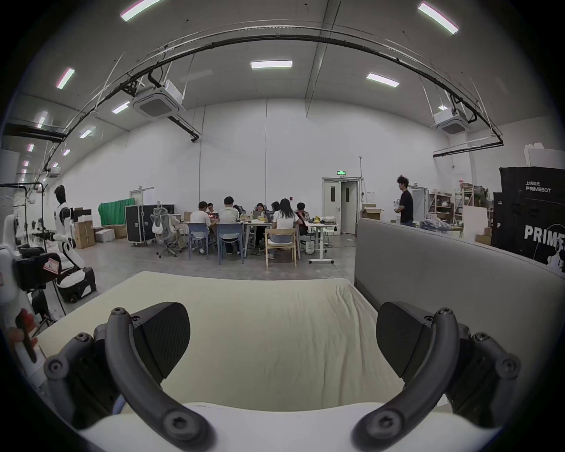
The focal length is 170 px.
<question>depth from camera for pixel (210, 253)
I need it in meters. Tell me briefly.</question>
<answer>Pixel (210, 253) is at a depth of 3.79 metres.</answer>
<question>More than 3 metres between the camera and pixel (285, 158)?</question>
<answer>yes</answer>
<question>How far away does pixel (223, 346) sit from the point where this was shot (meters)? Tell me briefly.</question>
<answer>The z-distance from the camera to pixel (223, 346) is 0.59 metres.</answer>
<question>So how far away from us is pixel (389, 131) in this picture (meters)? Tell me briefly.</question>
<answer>The camera is separated from pixel (389, 131) by 5.56 metres.</answer>
